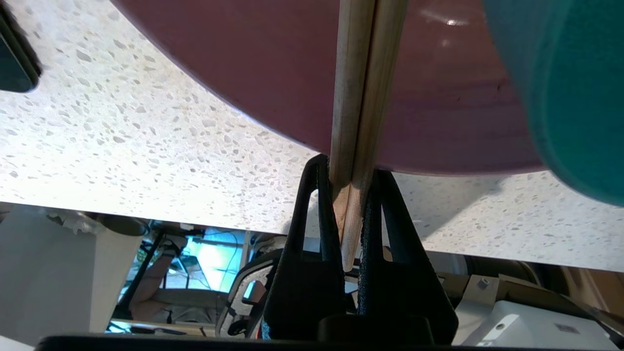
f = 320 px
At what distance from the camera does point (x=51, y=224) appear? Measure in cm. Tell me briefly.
Close to 169.2 cm.

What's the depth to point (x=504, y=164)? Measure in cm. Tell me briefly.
The depth is 11.2 cm.

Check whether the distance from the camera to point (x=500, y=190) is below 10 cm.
no

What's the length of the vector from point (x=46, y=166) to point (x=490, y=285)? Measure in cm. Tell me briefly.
About 48.4 cm.

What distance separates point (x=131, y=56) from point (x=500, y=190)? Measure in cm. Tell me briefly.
I'd say 18.5 cm.

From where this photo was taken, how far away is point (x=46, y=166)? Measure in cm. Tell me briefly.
Approximately 16.3 cm.

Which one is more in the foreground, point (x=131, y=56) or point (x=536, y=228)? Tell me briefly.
Point (x=131, y=56) sits closer.

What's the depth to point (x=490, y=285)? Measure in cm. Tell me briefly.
It's roughly 42.7 cm from the lens.

